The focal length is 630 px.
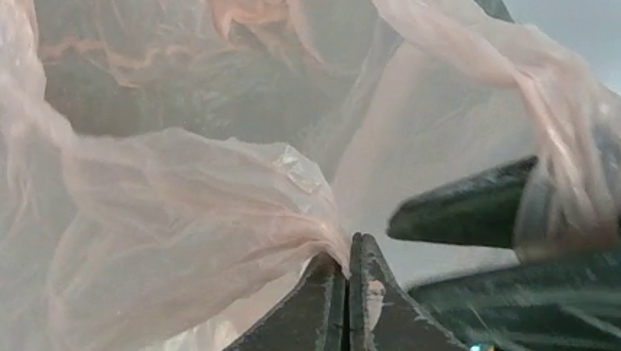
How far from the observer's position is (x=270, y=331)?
9.0 centimetres

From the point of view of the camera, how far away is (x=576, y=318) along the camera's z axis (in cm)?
13.5

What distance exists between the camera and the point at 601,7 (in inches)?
24.07

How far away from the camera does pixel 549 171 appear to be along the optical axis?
14.4 cm

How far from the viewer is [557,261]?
0.428 ft

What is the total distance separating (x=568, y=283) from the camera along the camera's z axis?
128 mm

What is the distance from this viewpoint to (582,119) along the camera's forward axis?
14.1cm

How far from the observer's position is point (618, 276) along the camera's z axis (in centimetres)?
12.4
